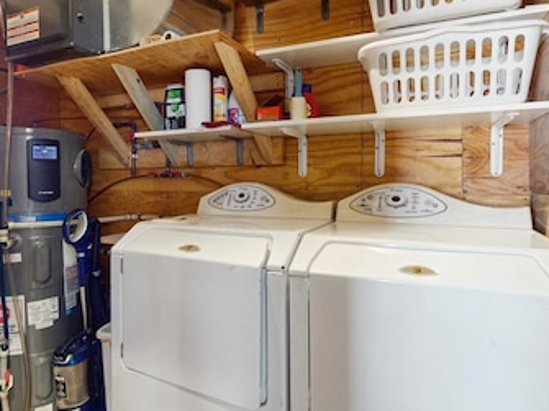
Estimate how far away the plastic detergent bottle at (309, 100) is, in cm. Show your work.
Endpoints: (306, 82), (314, 117)
Real size: about 14.8 cm
Size in pixels = sqrt((314 - 306)^2 + (117 - 82)^2) = 36 px
Focal length: about 380 px
Distance = focal length * real size / size in pixels = 380 * 14.8 / 36 = 156.2 cm
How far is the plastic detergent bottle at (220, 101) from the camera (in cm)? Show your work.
Endpoints: (220, 74), (220, 122)
Real size: about 21.6 cm
Size in pixels = 122 - 74 = 48 px
Distance = focal length * real size / size in pixels = 380 * 21.6 / 48 = 171.0 cm
